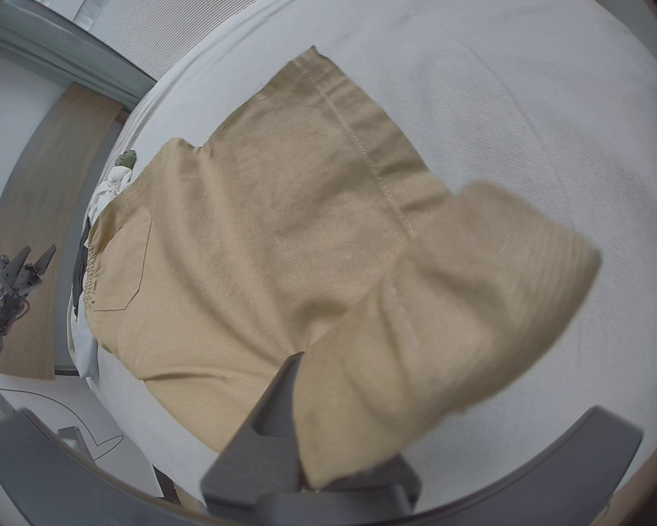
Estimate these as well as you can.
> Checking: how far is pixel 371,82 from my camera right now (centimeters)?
11.3
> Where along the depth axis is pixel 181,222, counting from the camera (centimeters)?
12.5
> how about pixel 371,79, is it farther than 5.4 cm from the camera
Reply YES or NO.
YES
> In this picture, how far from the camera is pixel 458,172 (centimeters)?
8.7
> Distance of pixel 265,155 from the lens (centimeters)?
11.8
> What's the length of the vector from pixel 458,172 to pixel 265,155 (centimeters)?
11.1
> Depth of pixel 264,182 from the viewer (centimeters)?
11.4
